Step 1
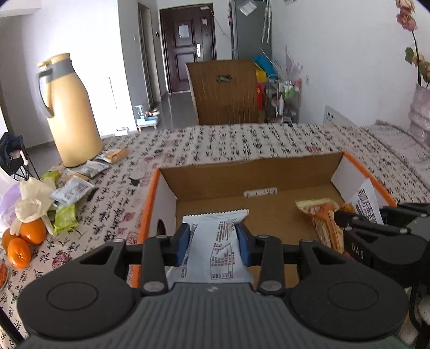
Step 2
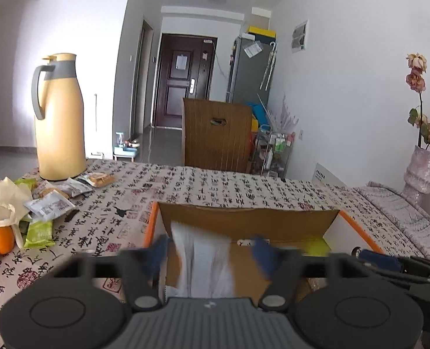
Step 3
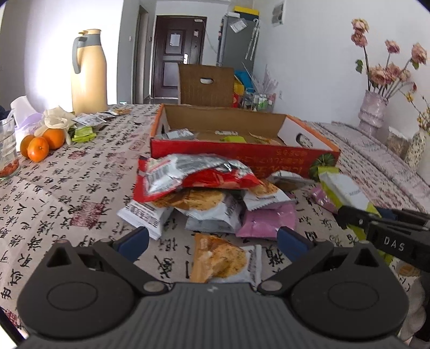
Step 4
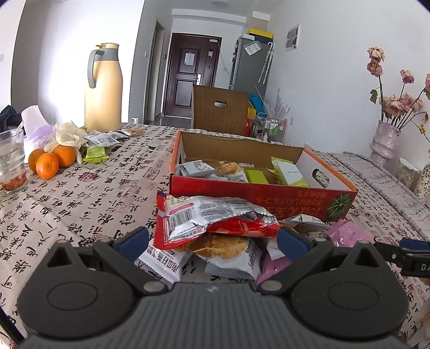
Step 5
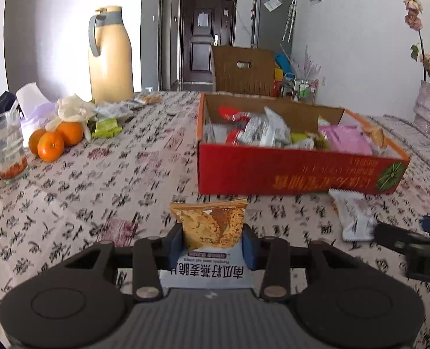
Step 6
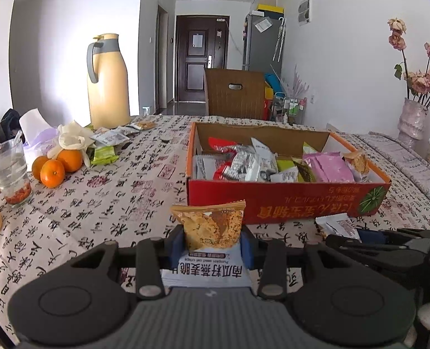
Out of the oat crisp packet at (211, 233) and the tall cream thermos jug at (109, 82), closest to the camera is the oat crisp packet.
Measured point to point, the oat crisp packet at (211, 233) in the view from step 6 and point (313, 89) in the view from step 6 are 215.1cm apart.
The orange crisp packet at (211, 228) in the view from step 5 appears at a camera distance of 12.4cm.
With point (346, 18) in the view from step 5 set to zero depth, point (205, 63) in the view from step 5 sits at 318.8cm.
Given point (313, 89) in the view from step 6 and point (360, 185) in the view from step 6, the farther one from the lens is point (313, 89) in the view from step 6.
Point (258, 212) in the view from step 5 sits 24.4cm from the camera.
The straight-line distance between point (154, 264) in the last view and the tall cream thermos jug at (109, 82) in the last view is 62.8cm.
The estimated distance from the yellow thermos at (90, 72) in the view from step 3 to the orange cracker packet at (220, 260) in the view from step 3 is 68.2cm.
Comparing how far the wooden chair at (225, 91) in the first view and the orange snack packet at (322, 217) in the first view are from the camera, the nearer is the orange snack packet.
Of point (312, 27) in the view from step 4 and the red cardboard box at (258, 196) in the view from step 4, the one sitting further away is point (312, 27) in the view from step 4.
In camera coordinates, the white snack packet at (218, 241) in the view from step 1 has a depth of 13.0cm.
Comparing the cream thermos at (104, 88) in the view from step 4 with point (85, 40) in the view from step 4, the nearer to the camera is the cream thermos at (104, 88) in the view from step 4.
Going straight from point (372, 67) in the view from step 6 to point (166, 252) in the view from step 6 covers 148.2cm.
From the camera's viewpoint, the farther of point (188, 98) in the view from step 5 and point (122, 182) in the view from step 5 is point (188, 98) in the view from step 5.
